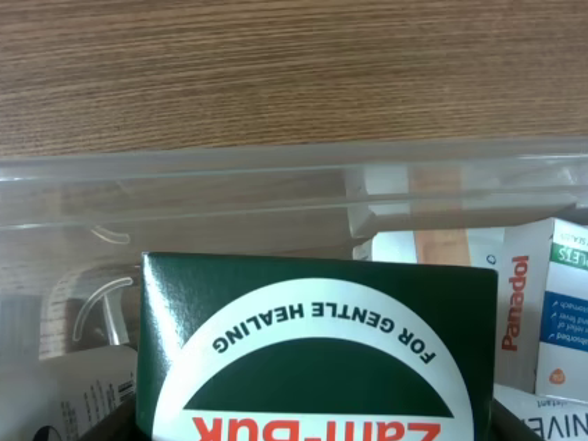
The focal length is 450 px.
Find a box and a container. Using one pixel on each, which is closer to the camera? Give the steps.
Box: at (314, 373), depth ≈ 7.6 cm
Container: at (9, 238), depth ≈ 17.5 cm
Compare the depths: 7.6 < 17.5
Closer: box
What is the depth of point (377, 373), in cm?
7.7
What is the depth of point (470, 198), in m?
0.202
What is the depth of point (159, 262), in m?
0.077
